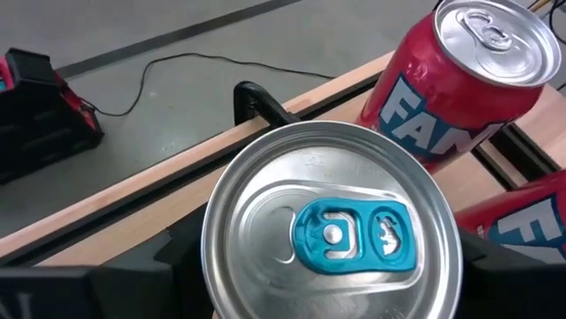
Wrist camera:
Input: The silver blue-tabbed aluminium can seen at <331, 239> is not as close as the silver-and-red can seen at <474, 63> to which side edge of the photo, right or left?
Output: right
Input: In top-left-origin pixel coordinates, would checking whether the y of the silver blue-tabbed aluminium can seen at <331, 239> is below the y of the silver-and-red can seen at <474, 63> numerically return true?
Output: no
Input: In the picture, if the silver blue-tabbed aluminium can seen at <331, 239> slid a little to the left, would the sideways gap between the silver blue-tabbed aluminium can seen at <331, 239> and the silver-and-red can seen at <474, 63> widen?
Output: yes
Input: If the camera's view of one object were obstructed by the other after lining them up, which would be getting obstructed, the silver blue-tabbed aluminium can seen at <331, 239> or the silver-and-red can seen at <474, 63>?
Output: the silver-and-red can
